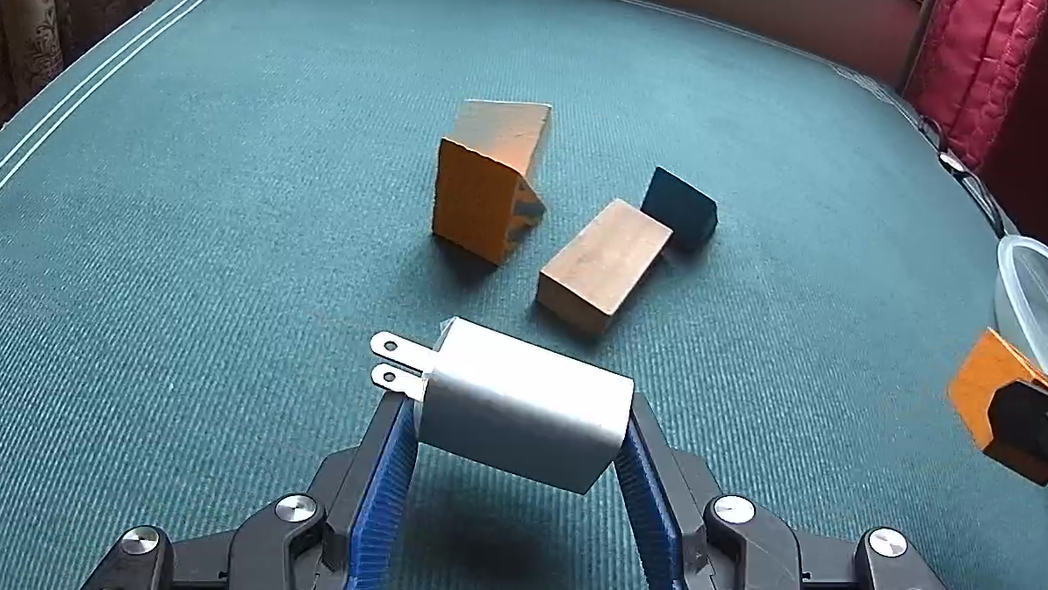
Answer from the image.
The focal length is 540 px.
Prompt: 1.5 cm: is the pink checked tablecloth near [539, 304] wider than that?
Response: Not in frame

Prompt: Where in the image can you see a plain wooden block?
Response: [602, 267]

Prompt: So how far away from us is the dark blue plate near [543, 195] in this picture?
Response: Can't see any dark blue plate

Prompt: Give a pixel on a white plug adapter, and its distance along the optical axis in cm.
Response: [524, 416], 10.5 cm

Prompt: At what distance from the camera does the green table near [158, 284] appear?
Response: 15.7 cm

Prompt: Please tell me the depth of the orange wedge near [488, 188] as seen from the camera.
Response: 17.4 cm

